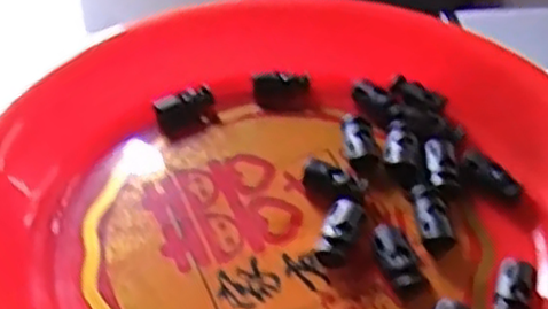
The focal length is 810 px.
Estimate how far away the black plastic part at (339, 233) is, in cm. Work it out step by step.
Edge pixels: (351, 199), (325, 267)
Real size ≈ 2.8 cm
Apparent size = √((351 - 325)² + (267 - 199)²) = 73 px
Depth = focal length × real size / apparent size = 810 × 2.8 / 73 = 31.1 cm
